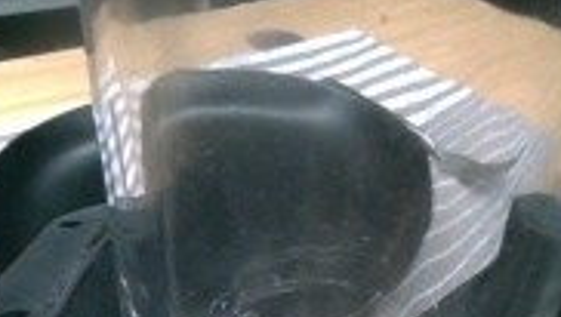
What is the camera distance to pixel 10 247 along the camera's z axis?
0.259 meters

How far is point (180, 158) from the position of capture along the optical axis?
63 mm

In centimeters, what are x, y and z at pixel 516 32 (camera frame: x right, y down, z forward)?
(1.7, -0.9, 5.0)

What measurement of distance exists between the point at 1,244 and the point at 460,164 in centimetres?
24.0

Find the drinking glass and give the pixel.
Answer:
[380,226]

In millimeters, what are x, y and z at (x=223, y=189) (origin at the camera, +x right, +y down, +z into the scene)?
(-5, 3, 62)

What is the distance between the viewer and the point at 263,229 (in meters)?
0.063

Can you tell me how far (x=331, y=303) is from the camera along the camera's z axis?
0.215 ft

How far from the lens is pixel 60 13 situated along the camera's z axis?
83.64 inches

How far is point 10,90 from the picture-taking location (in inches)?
17.09

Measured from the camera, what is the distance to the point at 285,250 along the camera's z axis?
6.3cm

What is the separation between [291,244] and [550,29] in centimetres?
2.9

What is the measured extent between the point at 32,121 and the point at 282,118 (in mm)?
370

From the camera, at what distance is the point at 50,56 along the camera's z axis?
488 millimetres
